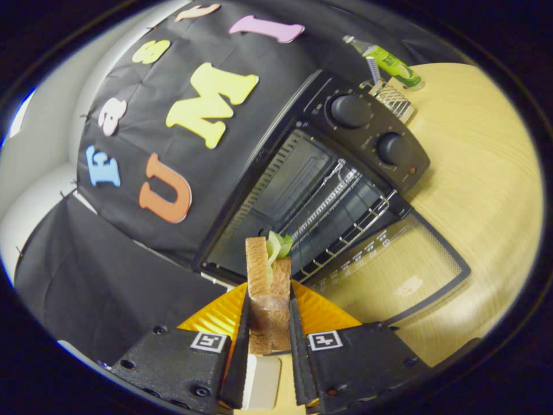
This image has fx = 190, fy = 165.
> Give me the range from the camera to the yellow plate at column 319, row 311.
8.9 centimetres from the camera.
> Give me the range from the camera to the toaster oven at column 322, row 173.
38.3 centimetres from the camera.
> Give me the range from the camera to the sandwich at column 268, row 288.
11.1 centimetres from the camera.
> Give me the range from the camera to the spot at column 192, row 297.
83.7 centimetres from the camera.
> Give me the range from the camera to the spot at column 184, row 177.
70.4 centimetres from the camera.
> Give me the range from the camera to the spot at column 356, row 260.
21.0 centimetres from the camera.
